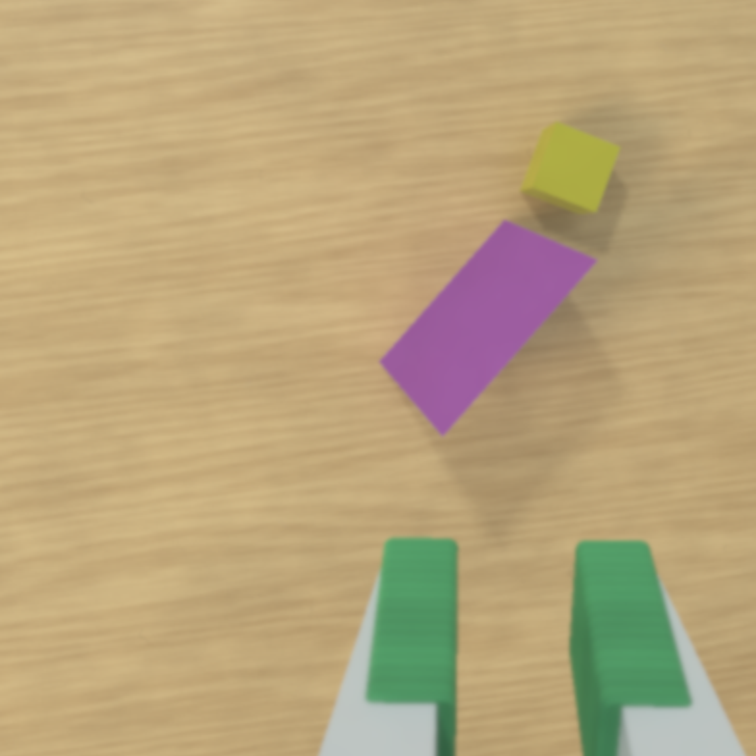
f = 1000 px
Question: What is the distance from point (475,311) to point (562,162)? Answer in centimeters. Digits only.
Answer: 7.0

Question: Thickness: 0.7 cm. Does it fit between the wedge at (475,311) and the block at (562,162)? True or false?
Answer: true

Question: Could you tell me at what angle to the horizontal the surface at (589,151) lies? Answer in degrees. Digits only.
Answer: 0

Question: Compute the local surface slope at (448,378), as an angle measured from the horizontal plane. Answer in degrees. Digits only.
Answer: 74

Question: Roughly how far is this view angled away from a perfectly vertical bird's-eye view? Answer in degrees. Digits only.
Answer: 8

